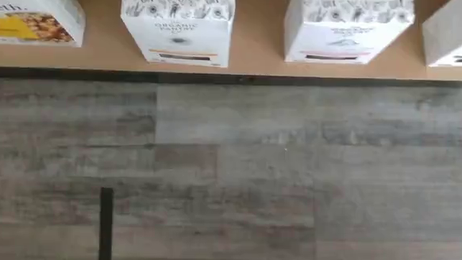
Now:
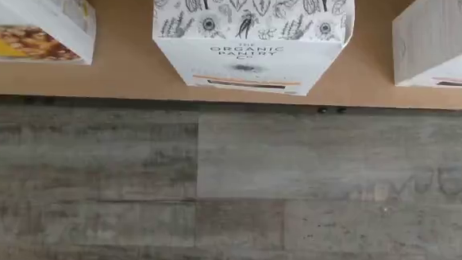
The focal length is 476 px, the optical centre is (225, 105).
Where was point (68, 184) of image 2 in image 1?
[63, 135]
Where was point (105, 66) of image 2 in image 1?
[91, 48]
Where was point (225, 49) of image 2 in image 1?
[164, 25]
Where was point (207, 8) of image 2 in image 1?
[152, 0]
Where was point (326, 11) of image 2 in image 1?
[218, 2]
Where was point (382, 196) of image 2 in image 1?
[283, 141]
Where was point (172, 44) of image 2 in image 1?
[133, 22]
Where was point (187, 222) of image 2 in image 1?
[148, 160]
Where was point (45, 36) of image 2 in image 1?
[54, 21]
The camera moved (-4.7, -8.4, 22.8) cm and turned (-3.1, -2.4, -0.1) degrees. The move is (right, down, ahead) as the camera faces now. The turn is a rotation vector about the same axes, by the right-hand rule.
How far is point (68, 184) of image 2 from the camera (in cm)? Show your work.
Match in image 1: (63, 135)
Lens distortion: small
Without the rotation = (63, 135) rotated by (3.1, 2.4, 0.1) degrees = (85, 109)
Parallax in y = 109 - 184 = -75 px
Pixels from centre = 109 - 105 = 4 px
Depth = (focal length × move down - pixels from centre × move ahead) / parallax = (476 × (-8.4) - 4 × 22.8) / (-75) = (-3998.4 - 91.2) / (-75) = -4089.6 / (-75) = 54.5 cm
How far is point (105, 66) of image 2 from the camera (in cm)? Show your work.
Match in image 1: (91, 48)
Lens distortion: small
Without the rotation = (91, 48) rotated by (3.1, 2.4, 0.1) degrees = (111, 22)
Parallax in y = 22 - 66 = -44 px
Pixels from centre = 22 - 105 = -83 px
Depth = (focal length × move down - pixels from centre × move ahead) / parallax = (476 × (-8.4) - (-83) × 22.8) / (-44) = (-3998.4 - (-1892.4)) / (-44) = -2106 / (-44) = 47.9 cm
